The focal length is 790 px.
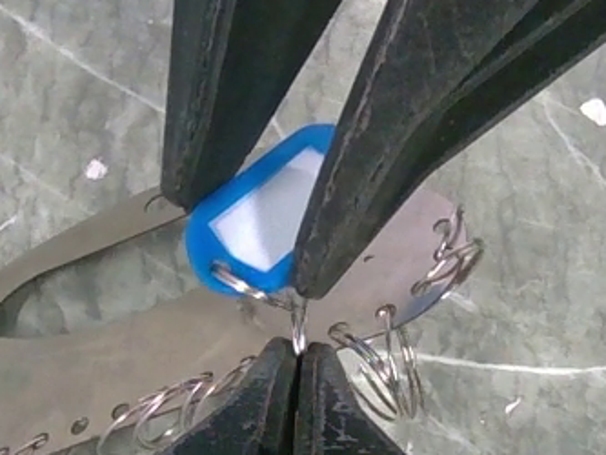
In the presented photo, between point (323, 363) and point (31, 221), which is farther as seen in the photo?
point (31, 221)

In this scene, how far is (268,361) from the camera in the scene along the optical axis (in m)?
0.13

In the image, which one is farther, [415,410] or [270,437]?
[415,410]

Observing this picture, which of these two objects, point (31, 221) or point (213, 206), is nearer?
point (213, 206)

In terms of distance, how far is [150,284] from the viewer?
0.23 metres

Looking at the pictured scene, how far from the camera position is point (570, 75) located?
25.8cm

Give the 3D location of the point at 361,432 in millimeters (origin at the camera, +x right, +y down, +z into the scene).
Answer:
(7, 25, 96)

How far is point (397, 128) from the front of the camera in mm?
100

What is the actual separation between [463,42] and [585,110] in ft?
0.59

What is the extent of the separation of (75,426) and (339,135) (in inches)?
5.04

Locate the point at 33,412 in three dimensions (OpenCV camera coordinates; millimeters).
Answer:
(-69, 47, 201)

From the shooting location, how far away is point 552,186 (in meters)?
0.24

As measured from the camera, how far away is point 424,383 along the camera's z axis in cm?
21.8

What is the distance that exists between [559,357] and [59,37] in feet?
0.61

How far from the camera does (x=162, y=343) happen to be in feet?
0.67

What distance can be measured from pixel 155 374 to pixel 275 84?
97 millimetres

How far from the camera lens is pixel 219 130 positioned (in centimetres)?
12.5
